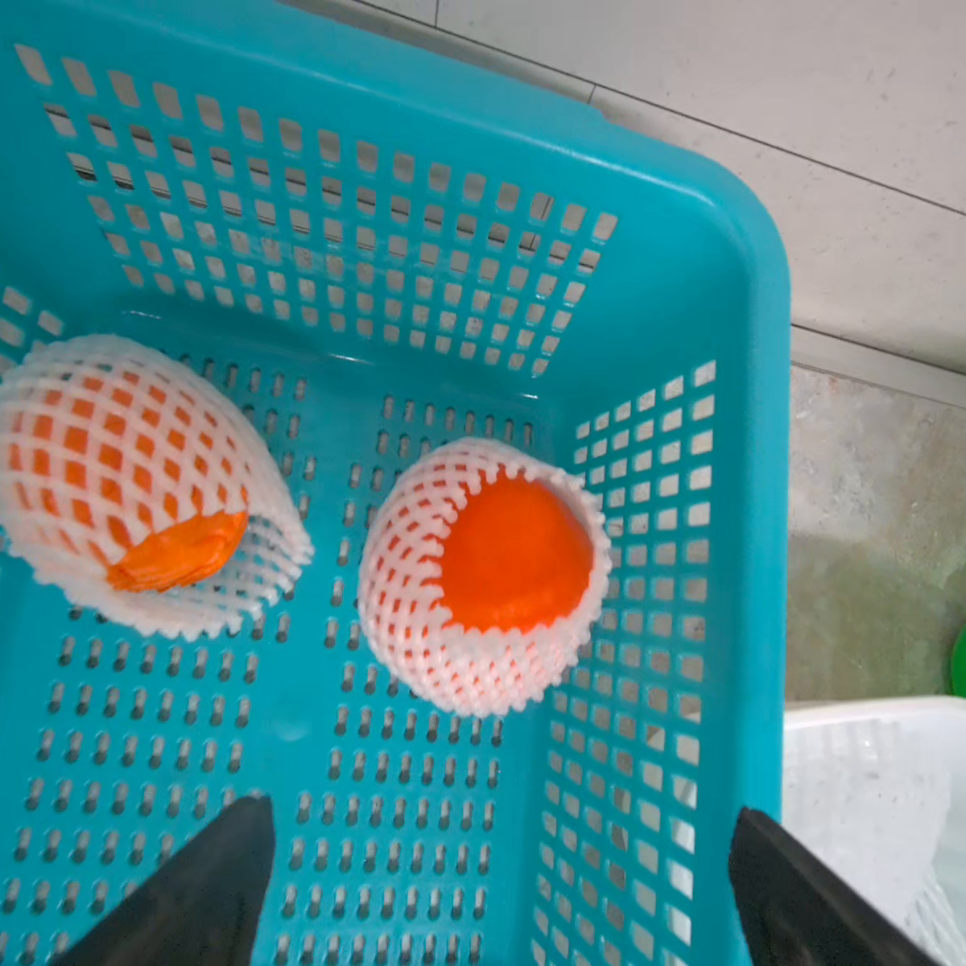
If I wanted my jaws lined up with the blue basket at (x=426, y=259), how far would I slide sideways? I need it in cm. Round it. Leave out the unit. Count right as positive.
-3

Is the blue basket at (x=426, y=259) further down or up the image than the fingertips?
Up.

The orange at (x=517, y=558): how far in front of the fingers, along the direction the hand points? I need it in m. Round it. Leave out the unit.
0.07

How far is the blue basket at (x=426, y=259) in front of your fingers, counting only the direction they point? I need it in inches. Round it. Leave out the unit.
5

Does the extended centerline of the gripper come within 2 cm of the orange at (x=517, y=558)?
Yes.

